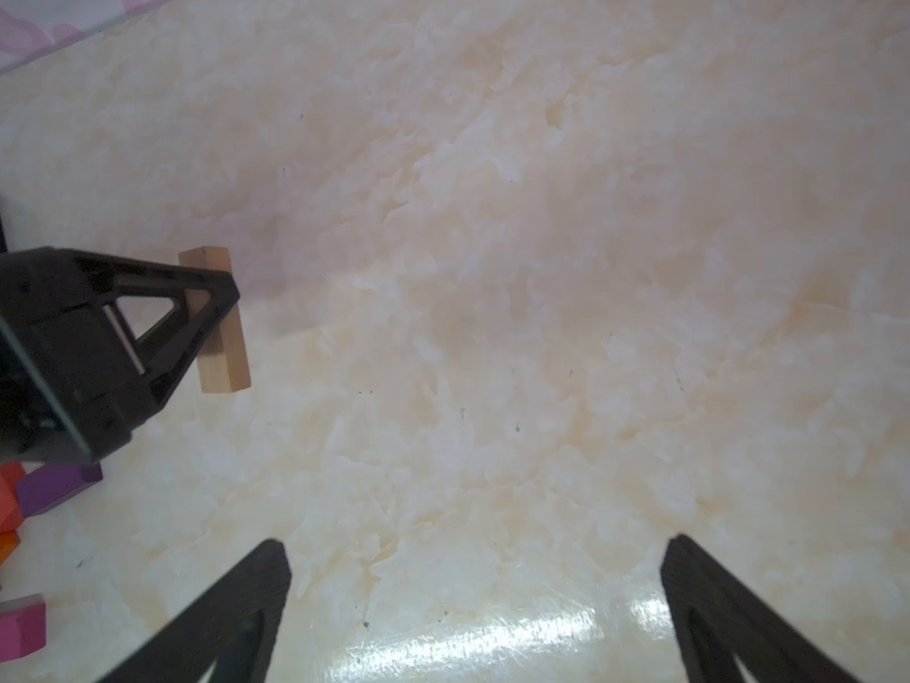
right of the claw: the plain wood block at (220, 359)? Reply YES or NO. NO
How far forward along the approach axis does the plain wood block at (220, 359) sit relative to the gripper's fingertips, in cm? 12.5
